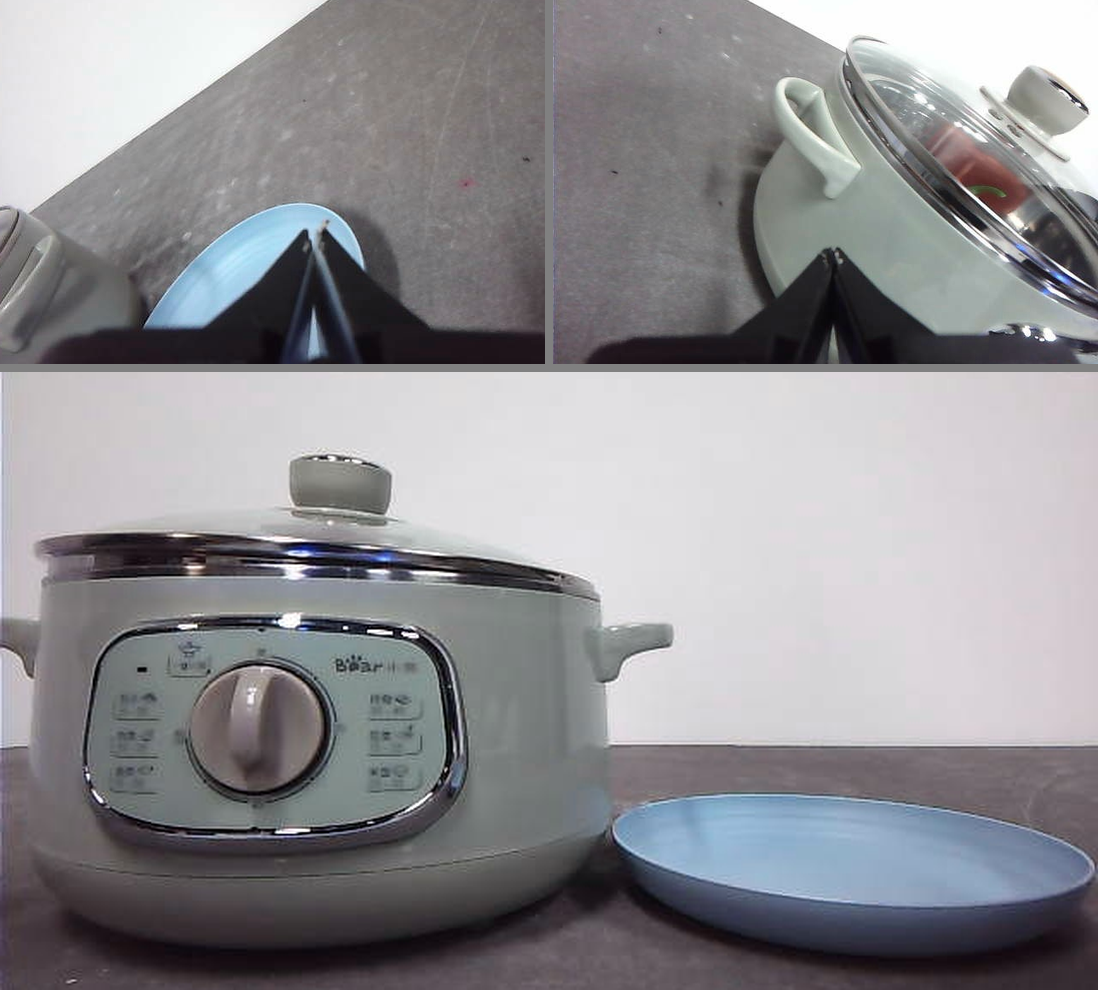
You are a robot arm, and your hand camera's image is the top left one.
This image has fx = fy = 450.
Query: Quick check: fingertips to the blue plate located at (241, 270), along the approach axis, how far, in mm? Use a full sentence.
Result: Measured along the approach axis, the fingertips are short of the blue plate located at (241, 270) by 179 millimeters.
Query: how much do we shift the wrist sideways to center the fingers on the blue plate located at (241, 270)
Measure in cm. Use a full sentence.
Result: To be in line with the blue plate located at (241, 270), the fingertips should slide 5.6 centimeters to the left.
